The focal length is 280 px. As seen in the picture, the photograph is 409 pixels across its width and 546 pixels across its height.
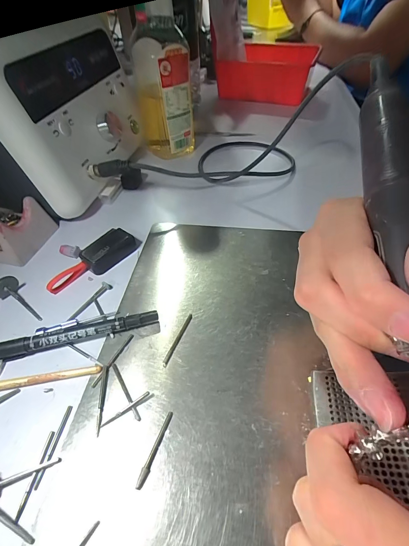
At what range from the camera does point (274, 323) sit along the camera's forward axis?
219 mm

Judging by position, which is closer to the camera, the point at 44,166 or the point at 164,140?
the point at 44,166

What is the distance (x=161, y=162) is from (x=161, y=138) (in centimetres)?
3.0

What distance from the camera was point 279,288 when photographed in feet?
0.797

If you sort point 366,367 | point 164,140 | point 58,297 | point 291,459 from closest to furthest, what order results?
point 366,367 → point 291,459 → point 58,297 → point 164,140

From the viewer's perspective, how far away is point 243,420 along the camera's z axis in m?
0.174

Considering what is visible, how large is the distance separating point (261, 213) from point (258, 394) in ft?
0.642

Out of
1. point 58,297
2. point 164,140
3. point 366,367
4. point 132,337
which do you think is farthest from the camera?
point 164,140

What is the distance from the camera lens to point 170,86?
0.337 meters

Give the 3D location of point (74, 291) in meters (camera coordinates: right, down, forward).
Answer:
(-0.115, 0.017, 0.251)

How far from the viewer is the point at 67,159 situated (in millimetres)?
280

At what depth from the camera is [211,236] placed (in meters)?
0.293

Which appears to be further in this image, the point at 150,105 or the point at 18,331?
the point at 150,105

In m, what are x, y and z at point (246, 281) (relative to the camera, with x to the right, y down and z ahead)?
(0.037, 0.008, 0.252)

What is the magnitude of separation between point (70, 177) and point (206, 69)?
52.1 centimetres

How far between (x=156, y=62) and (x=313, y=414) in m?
0.382

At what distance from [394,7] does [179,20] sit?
20.21 inches

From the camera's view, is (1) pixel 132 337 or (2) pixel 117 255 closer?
(1) pixel 132 337

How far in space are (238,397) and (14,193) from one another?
0.956 feet

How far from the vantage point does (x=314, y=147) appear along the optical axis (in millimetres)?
409

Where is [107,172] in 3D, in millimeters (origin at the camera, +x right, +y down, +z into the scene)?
(-101, -104, 297)

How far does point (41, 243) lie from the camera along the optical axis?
0.292 meters

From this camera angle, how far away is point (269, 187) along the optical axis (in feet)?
1.139
